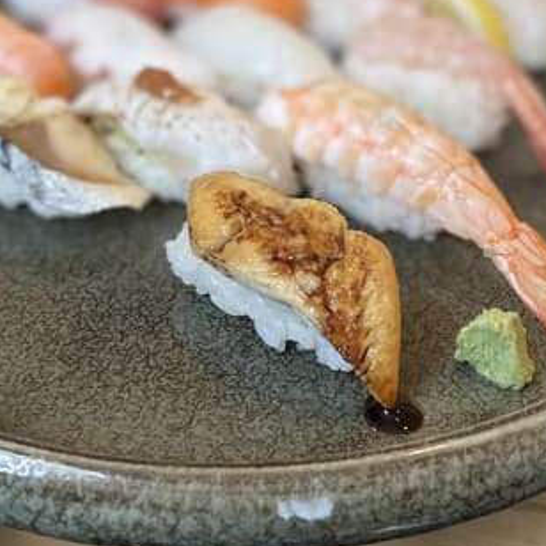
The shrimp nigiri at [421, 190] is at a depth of 0.446 metres.
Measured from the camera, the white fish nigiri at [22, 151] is 0.453 metres away.
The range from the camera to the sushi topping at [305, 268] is 0.404 metres.
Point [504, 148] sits 0.490 metres from the camera.
